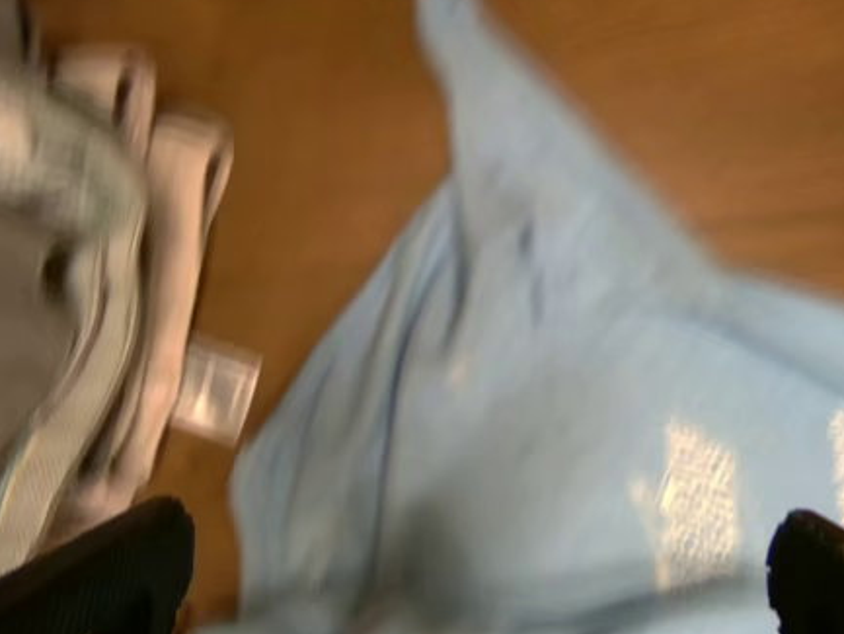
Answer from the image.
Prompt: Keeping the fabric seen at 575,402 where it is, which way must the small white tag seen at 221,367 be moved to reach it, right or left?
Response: right

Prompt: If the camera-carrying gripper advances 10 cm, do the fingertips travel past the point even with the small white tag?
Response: no

